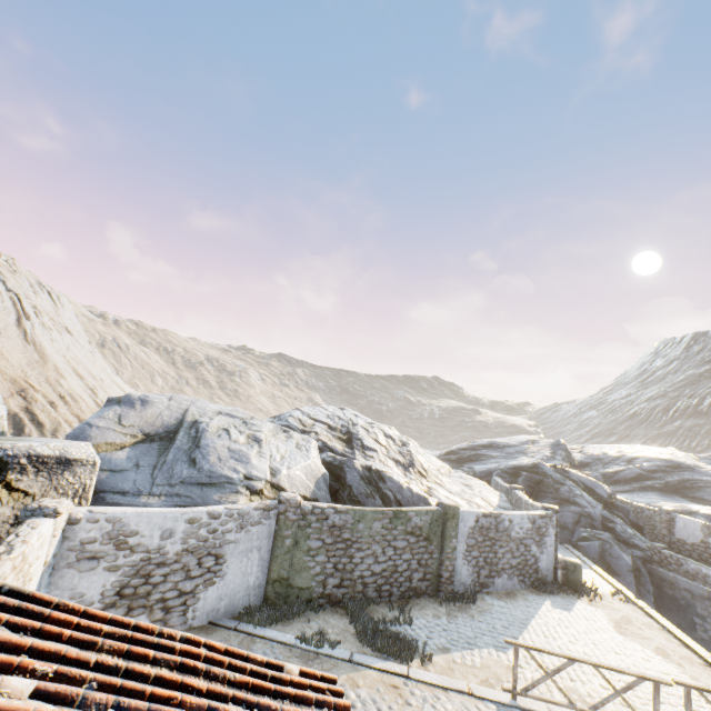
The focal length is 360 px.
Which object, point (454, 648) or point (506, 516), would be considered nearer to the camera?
point (454, 648)

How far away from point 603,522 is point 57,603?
28.1m

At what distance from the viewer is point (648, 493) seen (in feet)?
92.1

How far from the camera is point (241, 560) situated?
10250mm

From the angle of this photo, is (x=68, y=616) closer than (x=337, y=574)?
Yes

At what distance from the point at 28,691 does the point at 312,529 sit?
32.3 feet

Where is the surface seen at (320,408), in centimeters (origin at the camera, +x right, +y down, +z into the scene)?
(-261, 394, 2653)

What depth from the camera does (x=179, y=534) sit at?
9258 millimetres

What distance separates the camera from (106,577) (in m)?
8.23

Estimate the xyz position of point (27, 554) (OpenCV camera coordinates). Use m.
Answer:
(-5.81, 3.53, 6.30)

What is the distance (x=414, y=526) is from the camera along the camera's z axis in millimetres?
12875

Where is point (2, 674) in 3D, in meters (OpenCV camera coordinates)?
(-2.12, 1.92, 2.14)

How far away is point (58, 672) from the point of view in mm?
2365

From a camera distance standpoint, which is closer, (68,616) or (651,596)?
(68,616)

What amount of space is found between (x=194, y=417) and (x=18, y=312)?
84.2 ft

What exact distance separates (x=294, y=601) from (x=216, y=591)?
249cm

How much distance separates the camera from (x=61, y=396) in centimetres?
2691

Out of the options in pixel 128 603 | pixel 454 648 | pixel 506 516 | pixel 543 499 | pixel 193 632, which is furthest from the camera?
pixel 543 499

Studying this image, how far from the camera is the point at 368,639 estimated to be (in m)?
9.58

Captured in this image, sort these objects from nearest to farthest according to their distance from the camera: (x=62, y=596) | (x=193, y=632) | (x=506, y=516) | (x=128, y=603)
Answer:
1. (x=62, y=596)
2. (x=128, y=603)
3. (x=193, y=632)
4. (x=506, y=516)

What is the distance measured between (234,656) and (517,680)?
833 cm

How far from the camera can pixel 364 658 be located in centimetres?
895

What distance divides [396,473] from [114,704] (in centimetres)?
1607
